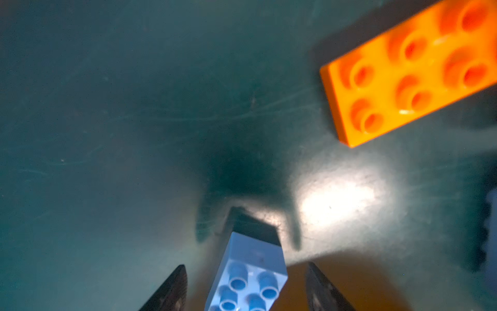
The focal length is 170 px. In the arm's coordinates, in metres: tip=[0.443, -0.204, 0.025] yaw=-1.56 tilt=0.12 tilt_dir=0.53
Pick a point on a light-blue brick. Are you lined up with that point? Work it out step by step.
Light-blue brick: pixel (250, 269)
Going straight down, the gripper lands at: (243, 271)
Offset right in the picture ≈ 0.004 m
Offset up in the picture ≈ 0.007 m
Picture right, in the arm's axes = (cos(yaw), sin(yaw)) = (cos(-1.56), sin(-1.56)) = (0.011, -1.000)
Picture up, in the arm's axes = (-sin(yaw), cos(yaw)) = (1.000, 0.011)
Move = offset right × picture right + offset up × picture up = 0.004 × (0.011, -1.000) + 0.007 × (1.000, 0.011) = (0.007, -0.004) m
New position = tip + move = (0.443, -0.204) + (0.007, -0.004) = (0.450, -0.208) m
Length of the move = √(0.007² + (-0.004)²) = 0.008 m
Lined up (within 0.02 m)? 0.008 < 0.02, so yes
